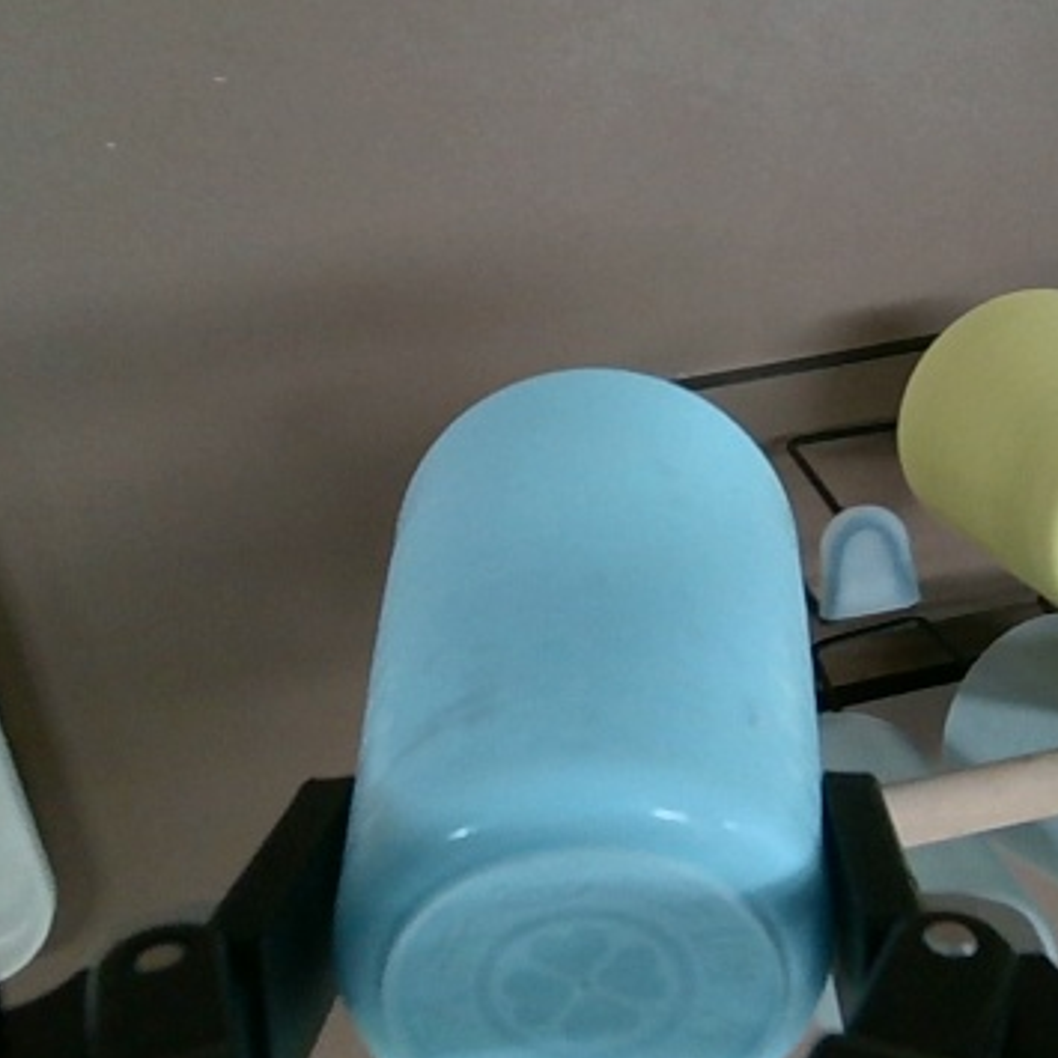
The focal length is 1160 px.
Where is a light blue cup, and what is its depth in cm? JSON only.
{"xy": [582, 779], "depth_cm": 11.9}
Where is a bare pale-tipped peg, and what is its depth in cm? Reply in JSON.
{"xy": [865, 558], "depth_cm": 25.1}
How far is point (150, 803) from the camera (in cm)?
41.0
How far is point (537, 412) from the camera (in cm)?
18.1
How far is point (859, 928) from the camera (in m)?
0.123
